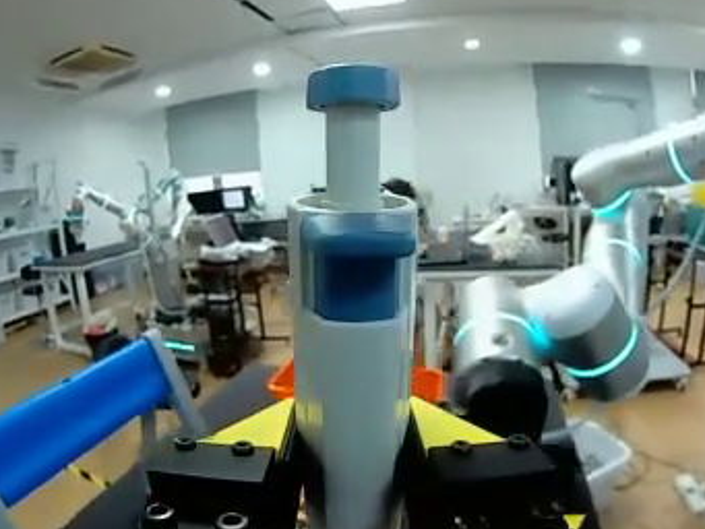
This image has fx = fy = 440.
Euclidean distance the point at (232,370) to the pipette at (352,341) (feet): 9
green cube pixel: not in the image
